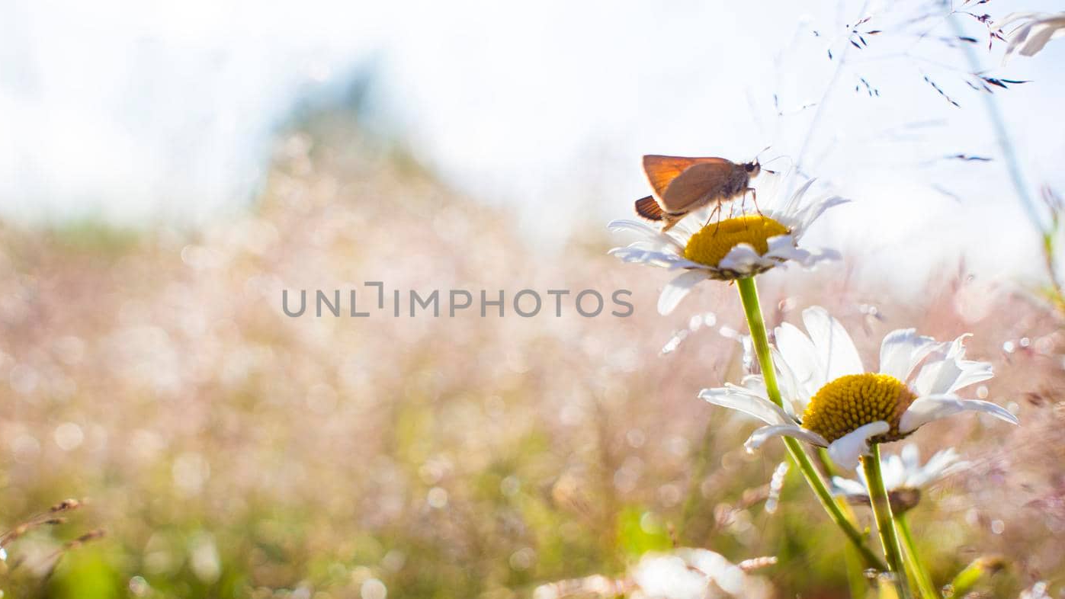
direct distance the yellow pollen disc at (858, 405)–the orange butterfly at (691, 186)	4.1 cm
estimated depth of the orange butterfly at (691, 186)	15.9 cm
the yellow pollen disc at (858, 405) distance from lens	13.9 cm
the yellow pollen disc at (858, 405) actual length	1.5 cm
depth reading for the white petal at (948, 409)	13.2 cm
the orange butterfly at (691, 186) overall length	2.0 cm
